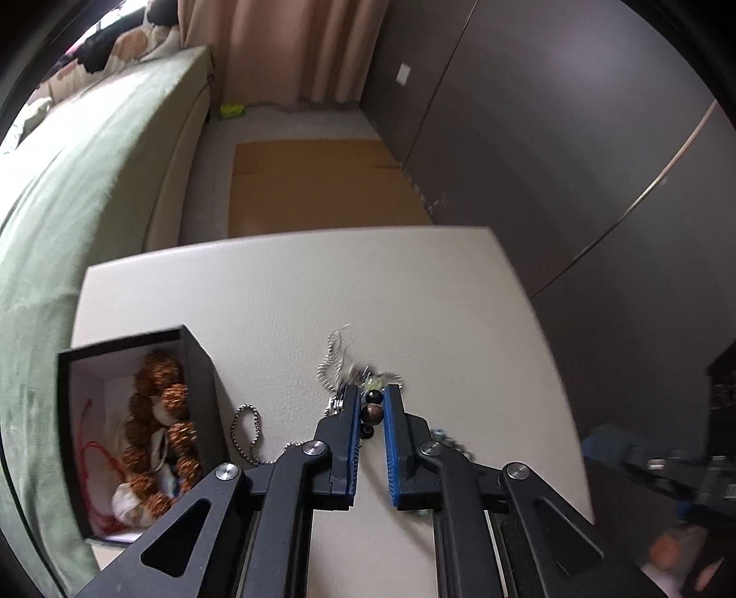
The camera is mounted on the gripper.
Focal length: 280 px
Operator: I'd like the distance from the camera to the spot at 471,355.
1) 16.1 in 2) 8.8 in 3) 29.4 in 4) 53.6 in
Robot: 2)
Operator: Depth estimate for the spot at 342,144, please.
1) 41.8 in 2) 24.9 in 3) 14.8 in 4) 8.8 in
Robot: 1)
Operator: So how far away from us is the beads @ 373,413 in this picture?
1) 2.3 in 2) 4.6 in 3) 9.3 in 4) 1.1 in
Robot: 2)
